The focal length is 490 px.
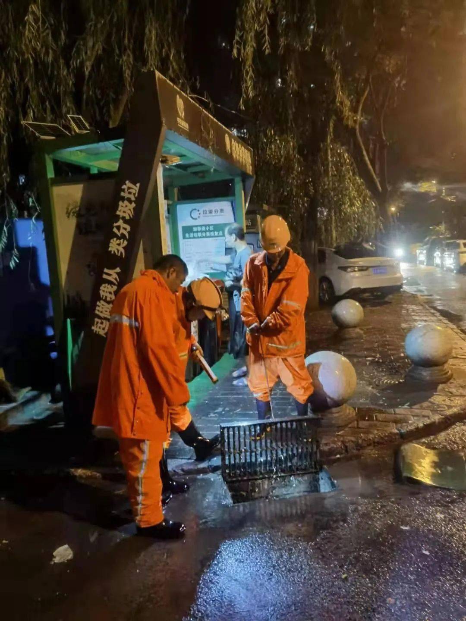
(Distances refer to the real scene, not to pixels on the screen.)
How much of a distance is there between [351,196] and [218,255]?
5.89m

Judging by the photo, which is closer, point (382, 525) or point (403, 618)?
point (403, 618)

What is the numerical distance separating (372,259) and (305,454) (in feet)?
33.8

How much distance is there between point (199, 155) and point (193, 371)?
265 cm

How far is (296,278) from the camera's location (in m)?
4.51

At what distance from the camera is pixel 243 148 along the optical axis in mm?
7070

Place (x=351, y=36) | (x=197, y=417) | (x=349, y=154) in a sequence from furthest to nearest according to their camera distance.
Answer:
(x=349, y=154), (x=351, y=36), (x=197, y=417)

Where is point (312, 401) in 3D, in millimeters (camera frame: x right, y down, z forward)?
(809, 933, 5027)

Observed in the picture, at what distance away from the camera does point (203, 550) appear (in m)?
3.15

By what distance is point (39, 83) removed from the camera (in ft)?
20.2

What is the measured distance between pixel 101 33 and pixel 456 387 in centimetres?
618

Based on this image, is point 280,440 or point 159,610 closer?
point 159,610

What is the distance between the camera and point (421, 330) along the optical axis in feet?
20.7

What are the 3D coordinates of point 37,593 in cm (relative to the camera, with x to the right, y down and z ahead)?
(-112, 162, 281)

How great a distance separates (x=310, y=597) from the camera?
2668 mm

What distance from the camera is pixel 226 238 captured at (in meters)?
6.89

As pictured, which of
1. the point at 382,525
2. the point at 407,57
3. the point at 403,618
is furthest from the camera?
the point at 407,57

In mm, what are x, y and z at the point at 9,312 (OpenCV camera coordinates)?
(-2775, 24, 6102)

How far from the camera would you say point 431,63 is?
12.3m

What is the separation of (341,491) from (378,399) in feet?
6.93

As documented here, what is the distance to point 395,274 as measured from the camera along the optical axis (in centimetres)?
1388

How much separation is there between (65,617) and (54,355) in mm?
3618
